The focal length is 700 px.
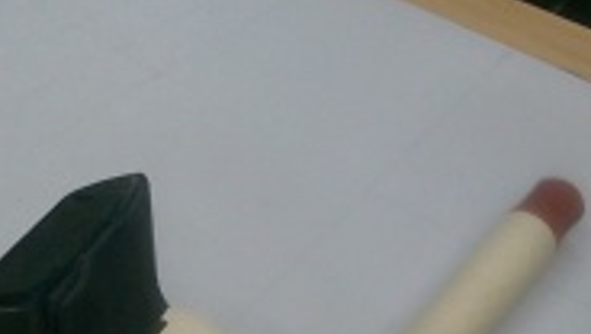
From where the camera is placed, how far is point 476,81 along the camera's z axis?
36.1 cm

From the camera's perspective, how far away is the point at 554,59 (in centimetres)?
41.7

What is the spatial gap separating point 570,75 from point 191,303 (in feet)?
0.812

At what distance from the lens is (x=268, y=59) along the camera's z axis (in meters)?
0.358

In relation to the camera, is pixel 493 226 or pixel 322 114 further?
pixel 322 114

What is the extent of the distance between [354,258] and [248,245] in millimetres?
40

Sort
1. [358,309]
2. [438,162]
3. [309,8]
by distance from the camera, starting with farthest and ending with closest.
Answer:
[309,8]
[438,162]
[358,309]

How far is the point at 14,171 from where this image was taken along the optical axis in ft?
0.922

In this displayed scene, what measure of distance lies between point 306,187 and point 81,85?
0.389ft

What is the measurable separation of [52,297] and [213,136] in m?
0.242

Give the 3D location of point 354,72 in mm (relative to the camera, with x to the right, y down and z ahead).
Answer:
(31, -48, 357)

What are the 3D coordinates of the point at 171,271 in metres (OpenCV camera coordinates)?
(-0.044, 0.038, 0.251)

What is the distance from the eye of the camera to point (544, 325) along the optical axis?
0.810 feet

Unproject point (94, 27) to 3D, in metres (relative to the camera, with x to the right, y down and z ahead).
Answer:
(-0.102, -0.071, 0.366)

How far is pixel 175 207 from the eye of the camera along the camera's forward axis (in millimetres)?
275

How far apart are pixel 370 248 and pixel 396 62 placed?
0.440 ft

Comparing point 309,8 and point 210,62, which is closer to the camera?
point 210,62

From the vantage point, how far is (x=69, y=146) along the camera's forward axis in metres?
0.296

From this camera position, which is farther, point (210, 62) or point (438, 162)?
point (210, 62)

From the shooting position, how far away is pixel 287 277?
25.3cm

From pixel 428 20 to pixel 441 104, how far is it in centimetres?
8.0

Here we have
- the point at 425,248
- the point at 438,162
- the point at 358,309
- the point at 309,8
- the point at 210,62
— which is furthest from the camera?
the point at 309,8

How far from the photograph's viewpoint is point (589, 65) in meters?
0.417
